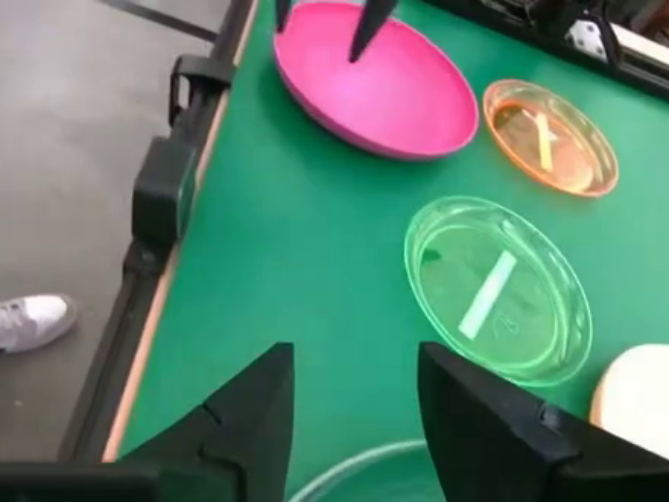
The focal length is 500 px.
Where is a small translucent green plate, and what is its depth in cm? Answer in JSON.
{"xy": [497, 291], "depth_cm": 36.4}
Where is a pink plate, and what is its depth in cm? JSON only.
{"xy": [393, 101], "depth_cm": 44.0}
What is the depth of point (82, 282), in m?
1.171
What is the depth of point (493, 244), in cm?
39.0
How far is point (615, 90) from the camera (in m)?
0.608
